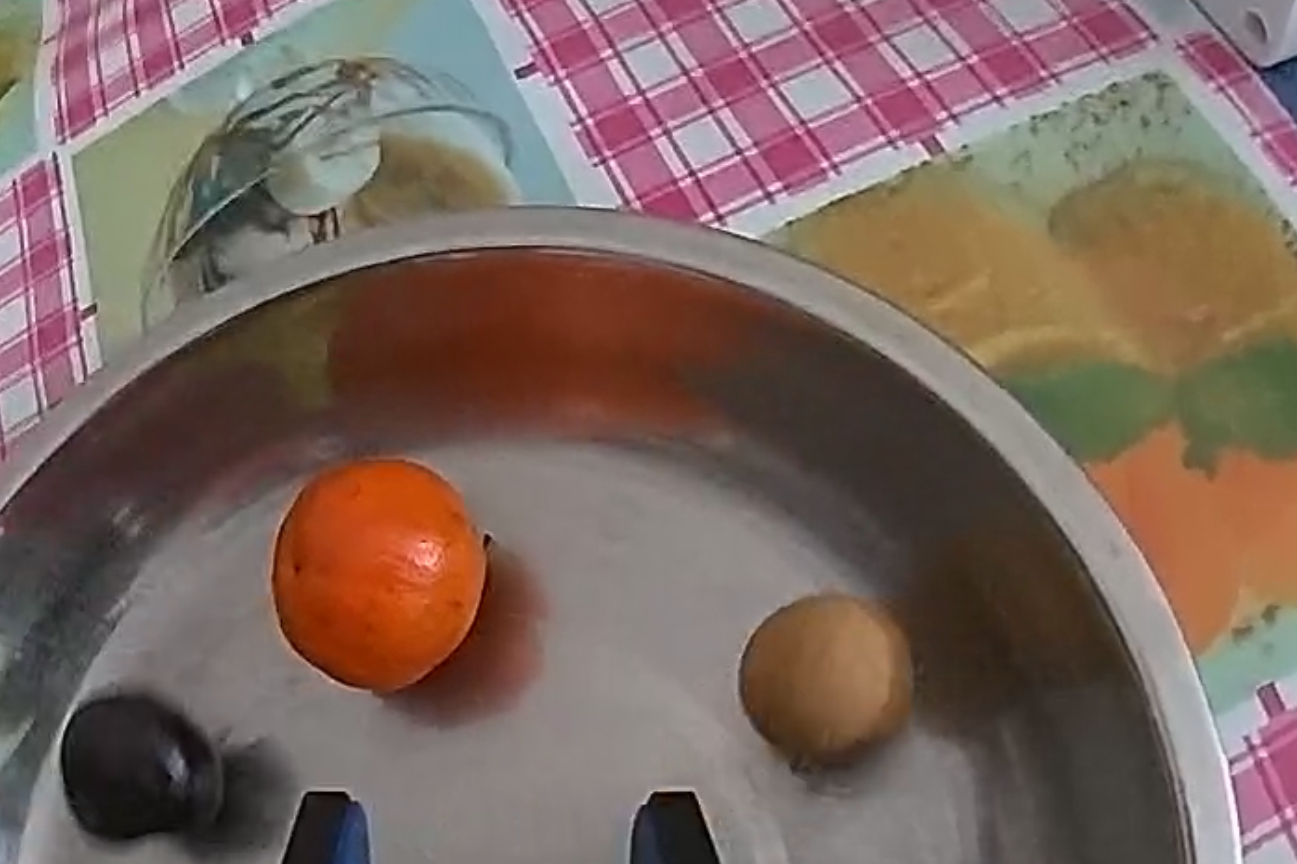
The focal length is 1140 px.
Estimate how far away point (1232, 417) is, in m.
0.161
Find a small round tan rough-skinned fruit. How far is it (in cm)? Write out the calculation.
Position in the image: (829, 680)
Edges: (754, 725), (901, 628)
Size in pixels = sqrt((901 - 754)^2 + (725 - 628)^2) = 176 px
Actual size: about 2.6 cm
Distance = focal length * actual size / size in pixels = 1140 * 2.6 / 176 = 16.8 cm
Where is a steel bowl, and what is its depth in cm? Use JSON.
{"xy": [684, 428], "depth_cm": 18.8}
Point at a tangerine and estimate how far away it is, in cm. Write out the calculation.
Position in the image: (376, 571)
Edges: (379, 458), (379, 692)
Size in pixels = 692 - 458 = 234 px
Actual size: about 3.7 cm
Distance = focal length * actual size / size in pixels = 1140 * 3.7 / 234 = 18.0 cm
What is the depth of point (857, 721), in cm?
15.9
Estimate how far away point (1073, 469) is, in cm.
13.8
